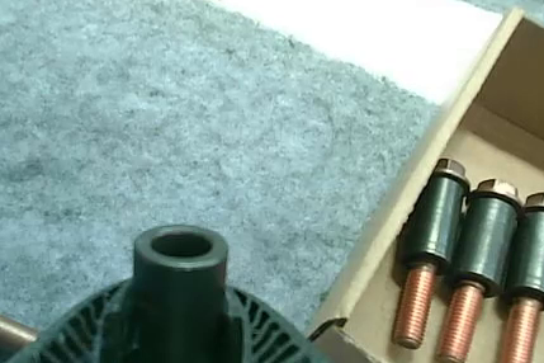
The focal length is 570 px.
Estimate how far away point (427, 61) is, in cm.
27.3
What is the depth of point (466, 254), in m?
0.21
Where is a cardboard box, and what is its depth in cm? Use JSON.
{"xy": [520, 121], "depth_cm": 25.5}
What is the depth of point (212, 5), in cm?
27.5
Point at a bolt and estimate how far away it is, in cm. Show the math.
Pixel: (430, 231)
Opposite edges: (401, 345), (449, 158)
Span in pixels = sqrt((449 - 401)^2 + (345 - 158)^2) = 193 px
True span ≈ 7.5 cm
Distance = focal length * true span / span in pixels = 570 * 7.5 / 193 = 22.2 cm
